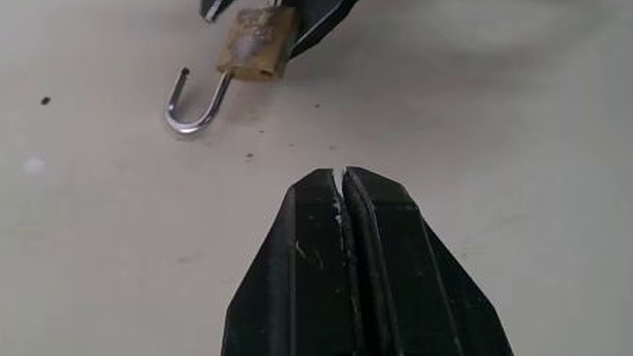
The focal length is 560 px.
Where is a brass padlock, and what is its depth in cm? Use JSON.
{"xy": [260, 42], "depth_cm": 16.9}
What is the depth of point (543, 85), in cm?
18.4
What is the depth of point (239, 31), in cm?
17.3
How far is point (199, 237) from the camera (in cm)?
15.7
